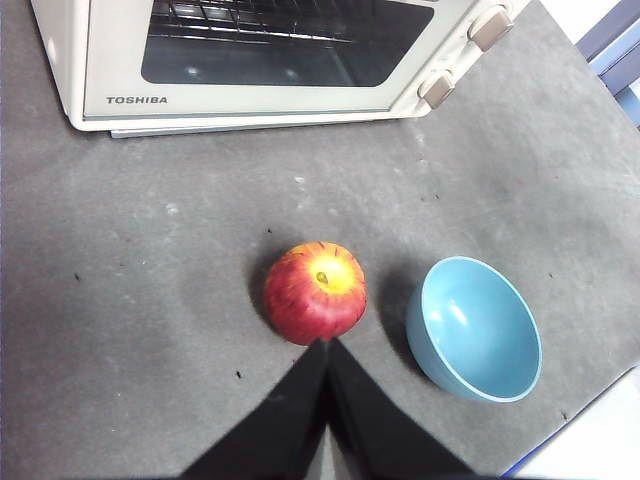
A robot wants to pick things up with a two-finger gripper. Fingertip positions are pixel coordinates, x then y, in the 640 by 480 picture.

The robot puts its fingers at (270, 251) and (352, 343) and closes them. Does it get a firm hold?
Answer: Yes

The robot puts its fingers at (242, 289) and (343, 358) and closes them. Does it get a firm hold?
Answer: No

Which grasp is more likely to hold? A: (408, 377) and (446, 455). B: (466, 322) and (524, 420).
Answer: B

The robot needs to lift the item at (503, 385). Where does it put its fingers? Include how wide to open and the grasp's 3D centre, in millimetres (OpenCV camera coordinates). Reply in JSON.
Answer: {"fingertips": [[410, 394], [445, 354]], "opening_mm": 52, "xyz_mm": [79, 104, 355]}

